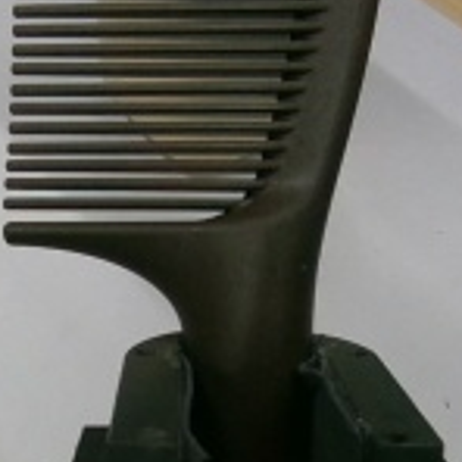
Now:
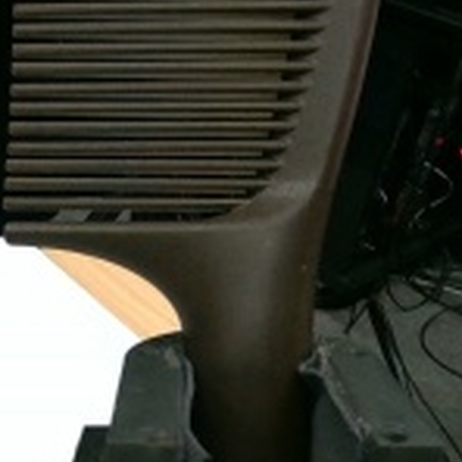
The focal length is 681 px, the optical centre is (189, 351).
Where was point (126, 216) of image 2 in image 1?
moved
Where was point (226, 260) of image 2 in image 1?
moved
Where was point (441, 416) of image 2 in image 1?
out of view
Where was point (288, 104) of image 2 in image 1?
moved
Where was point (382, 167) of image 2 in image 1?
out of view
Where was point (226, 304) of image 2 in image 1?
moved
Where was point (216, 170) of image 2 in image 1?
moved
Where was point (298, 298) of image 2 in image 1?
on the gripper
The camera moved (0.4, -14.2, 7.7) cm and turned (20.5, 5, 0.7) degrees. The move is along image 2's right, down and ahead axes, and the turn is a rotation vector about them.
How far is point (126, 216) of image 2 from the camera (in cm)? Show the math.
Match in image 1: it moved, so can't triangulate
Depth by eye: about 8.1 cm
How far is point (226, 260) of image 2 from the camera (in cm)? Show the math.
Match in image 1: it moved, so can't triangulate
Depth by eye: about 8.0 cm
